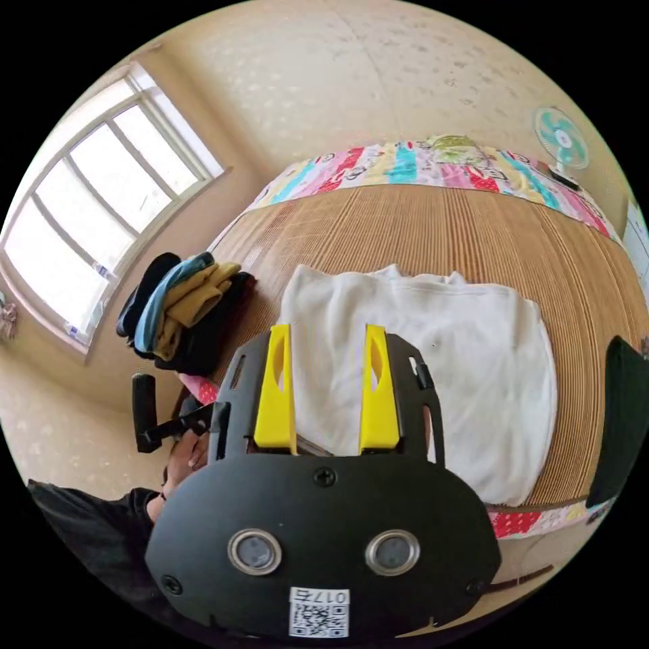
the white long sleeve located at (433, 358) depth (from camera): 27.6 centimeters
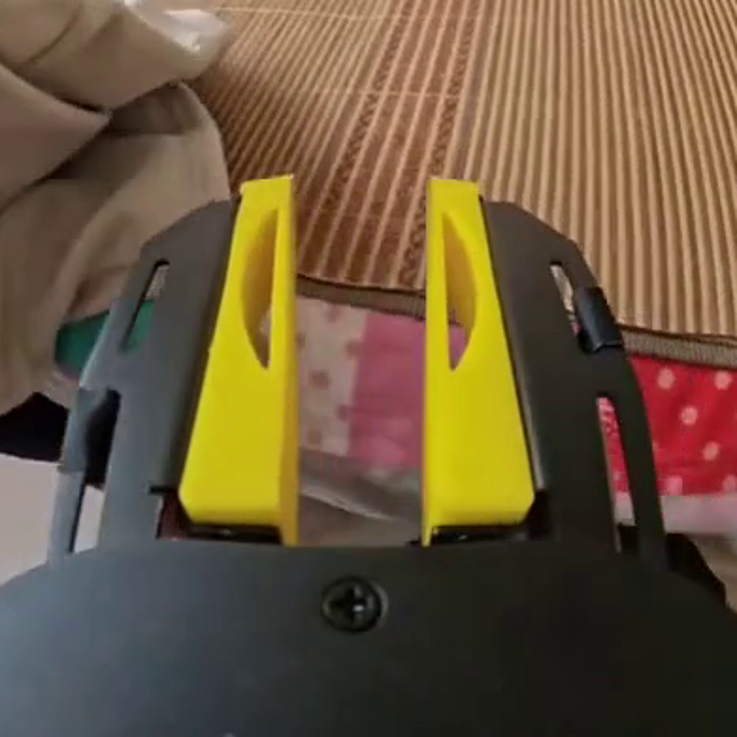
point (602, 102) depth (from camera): 26.3 centimeters
